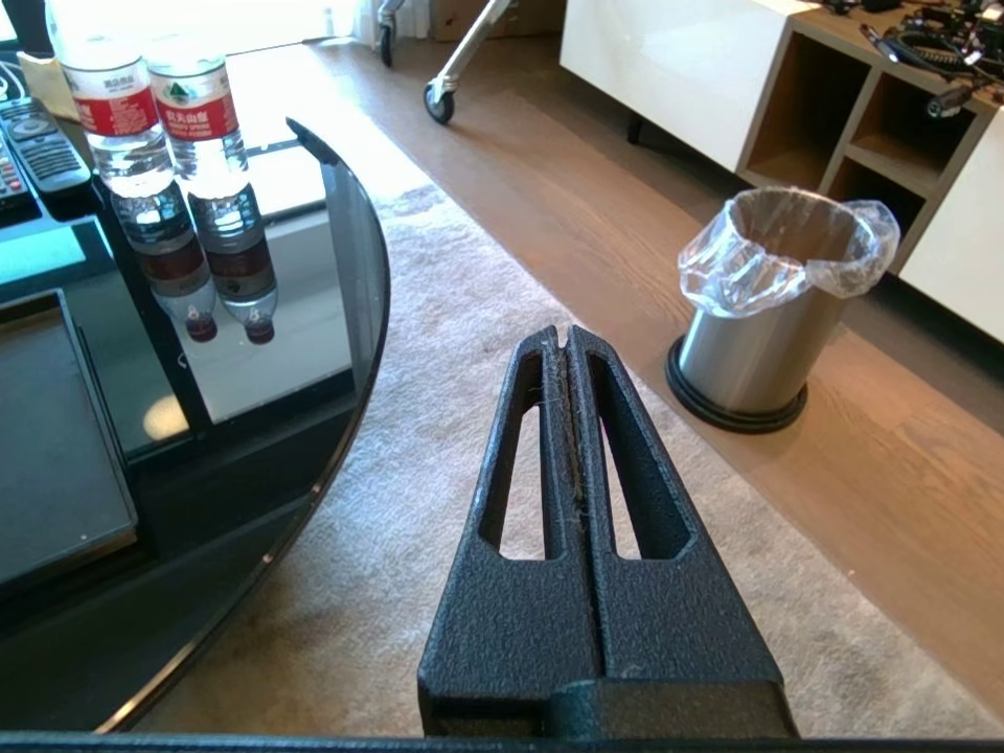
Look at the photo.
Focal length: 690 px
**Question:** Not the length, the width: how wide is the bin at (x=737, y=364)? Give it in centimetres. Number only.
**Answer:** 22.9

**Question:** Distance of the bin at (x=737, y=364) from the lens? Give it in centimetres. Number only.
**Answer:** 99.9

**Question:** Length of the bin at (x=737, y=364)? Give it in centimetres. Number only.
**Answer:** 36.1

